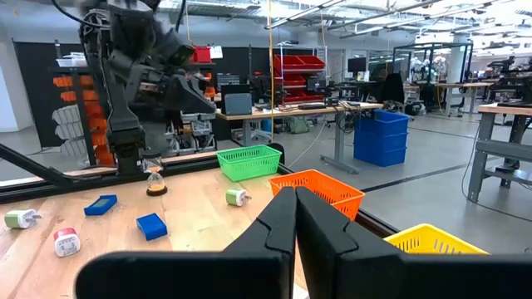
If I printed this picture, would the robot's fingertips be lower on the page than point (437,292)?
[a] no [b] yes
[a]
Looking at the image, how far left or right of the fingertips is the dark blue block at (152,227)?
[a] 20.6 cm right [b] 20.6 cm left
[b]
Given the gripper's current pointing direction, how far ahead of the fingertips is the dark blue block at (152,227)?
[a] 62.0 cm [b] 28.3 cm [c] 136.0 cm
[b]
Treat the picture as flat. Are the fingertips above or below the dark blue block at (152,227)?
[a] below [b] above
[b]
